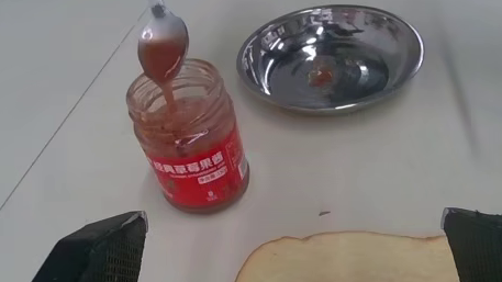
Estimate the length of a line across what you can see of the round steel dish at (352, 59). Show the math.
Physical size ≈ 14.2 cm
Edge pixels: (237, 59), (422, 59)
Size in the image = 422 − 237 = 185 px
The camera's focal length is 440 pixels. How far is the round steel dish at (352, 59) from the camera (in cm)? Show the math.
Depth = focal length × physical size ÷ size in the image = 440 × 14.2 ÷ 185 = 33.8 cm
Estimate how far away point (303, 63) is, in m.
0.360
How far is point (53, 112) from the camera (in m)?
0.401
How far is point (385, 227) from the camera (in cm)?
25.9
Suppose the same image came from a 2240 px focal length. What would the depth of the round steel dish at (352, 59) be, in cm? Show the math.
Depth = focal length × physical size ÷ size in the image = 2240 × 14.2 ÷ 185 = 171.9 cm
